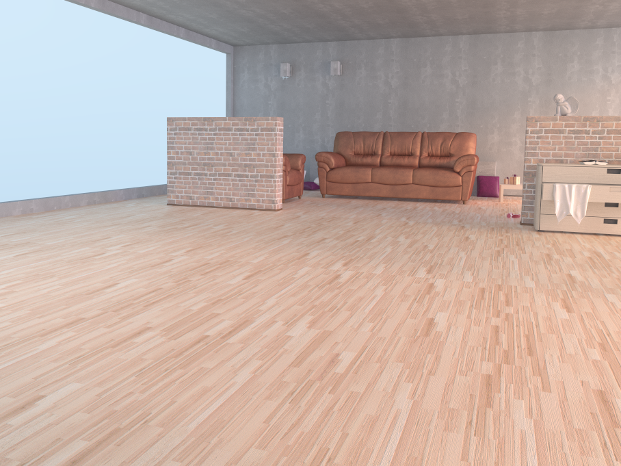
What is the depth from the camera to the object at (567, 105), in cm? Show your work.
Edges: (554, 101), (578, 101)
True size across the view ≈ 23.2 cm
Size in pixels = 578 - 554 = 24 px
Focal length ≈ 610 px
Distance = focal length * true size / size in pixels = 610 * 23.2 / 24 = 589.7 cm
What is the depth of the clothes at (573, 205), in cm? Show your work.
Edges: (578, 184), (578, 224)
True size across the view ≈ 34.7 cm
Size in pixels = 224 - 184 = 40 px
Distance = focal length * true size / size in pixels = 610 * 34.7 / 40 = 529.2 cm
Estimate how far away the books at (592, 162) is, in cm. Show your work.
Edges: (579, 161), (607, 162)
True size across the view ≈ 24.9 cm
Size in pixels = sqrt((607 - 579)^2 + (162 - 161)^2) = 28 px
Distance = focal length * true size / size in pixels = 610 * 24.9 / 28 = 542.5 cm
